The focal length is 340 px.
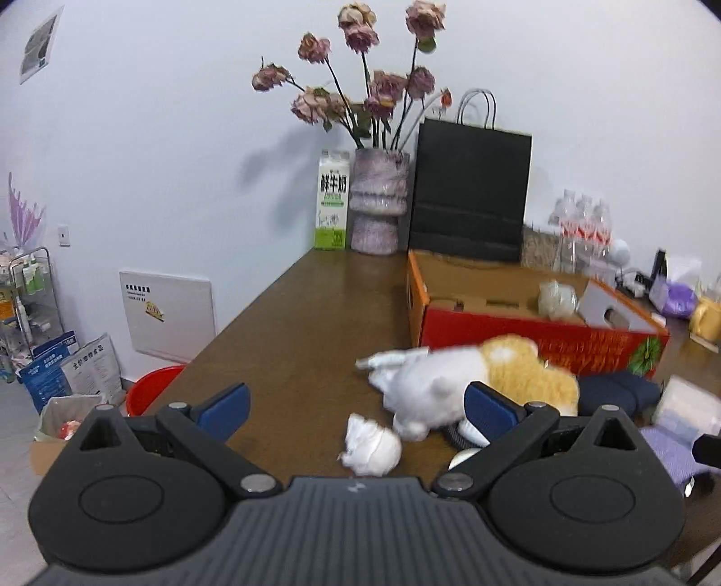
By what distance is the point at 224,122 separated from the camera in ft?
2.64

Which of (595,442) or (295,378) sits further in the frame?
(295,378)

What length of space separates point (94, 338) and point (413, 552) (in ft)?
5.47

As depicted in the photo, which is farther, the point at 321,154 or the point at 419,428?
the point at 321,154

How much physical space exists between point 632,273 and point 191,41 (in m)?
1.52

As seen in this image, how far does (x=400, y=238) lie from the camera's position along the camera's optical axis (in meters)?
0.81

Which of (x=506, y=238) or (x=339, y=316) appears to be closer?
(x=339, y=316)

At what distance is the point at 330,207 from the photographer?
0.76m

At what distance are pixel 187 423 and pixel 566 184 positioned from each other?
3.124 ft

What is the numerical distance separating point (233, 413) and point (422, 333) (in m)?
0.21

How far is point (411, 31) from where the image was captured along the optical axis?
45.3cm

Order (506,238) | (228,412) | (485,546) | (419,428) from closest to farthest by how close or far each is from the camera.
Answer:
1. (485,546)
2. (228,412)
3. (419,428)
4. (506,238)

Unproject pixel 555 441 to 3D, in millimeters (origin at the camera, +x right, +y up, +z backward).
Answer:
(58, -41, -80)

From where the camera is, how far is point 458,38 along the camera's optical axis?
639 millimetres

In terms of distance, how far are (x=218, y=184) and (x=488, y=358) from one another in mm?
895

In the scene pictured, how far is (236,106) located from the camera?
0.78m

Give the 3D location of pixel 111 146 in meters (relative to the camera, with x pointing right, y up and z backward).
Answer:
(-0.875, 0.552, -0.858)

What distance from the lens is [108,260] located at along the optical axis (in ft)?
3.34

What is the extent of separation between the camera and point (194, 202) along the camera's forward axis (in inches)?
35.40

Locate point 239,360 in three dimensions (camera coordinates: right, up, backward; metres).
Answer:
(-0.120, -0.059, -0.321)

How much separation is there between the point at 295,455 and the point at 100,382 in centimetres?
137.1

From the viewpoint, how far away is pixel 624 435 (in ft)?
0.22

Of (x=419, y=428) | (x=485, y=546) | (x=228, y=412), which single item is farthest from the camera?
(x=419, y=428)
